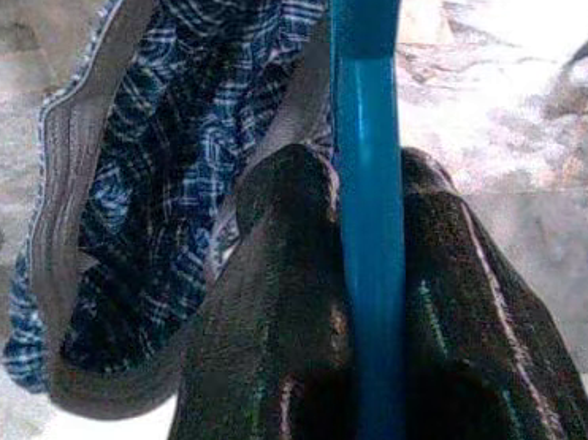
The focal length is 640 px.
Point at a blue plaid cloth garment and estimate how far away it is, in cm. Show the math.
Location: (168, 98)
Edge pixels: (138, 53), (276, 108)
Span in pixels = sqrt((276 - 138)**2 + (108 - 53)**2) = 149 px
True span ~ 4.1 cm
Depth = focal length * true span / span in pixels = 640 * 4.1 / 149 = 17.6 cm
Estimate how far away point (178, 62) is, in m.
0.183
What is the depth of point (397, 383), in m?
0.063
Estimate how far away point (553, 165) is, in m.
1.097
